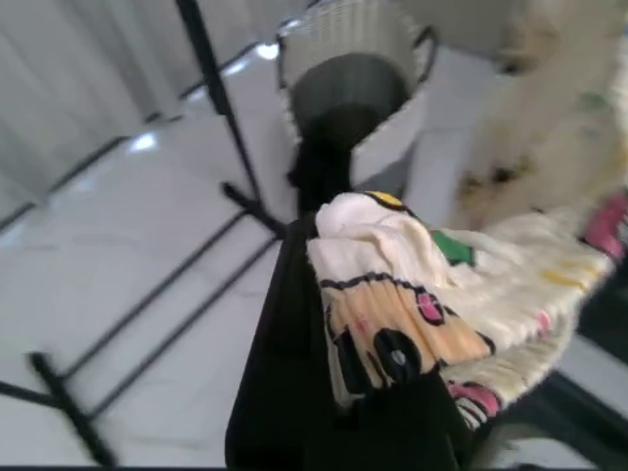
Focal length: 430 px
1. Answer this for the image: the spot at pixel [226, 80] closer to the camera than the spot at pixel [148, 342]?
No.
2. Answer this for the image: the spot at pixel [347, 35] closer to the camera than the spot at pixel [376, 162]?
No.
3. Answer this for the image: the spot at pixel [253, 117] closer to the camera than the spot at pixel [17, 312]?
No.
